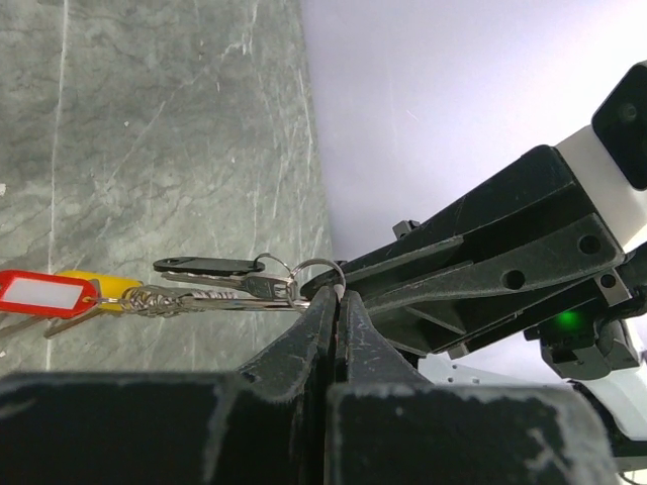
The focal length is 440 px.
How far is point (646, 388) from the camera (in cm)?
35.7
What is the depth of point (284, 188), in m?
0.53
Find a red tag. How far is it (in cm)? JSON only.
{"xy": [16, 292], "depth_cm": 19.8}
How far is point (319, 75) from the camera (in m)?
0.68
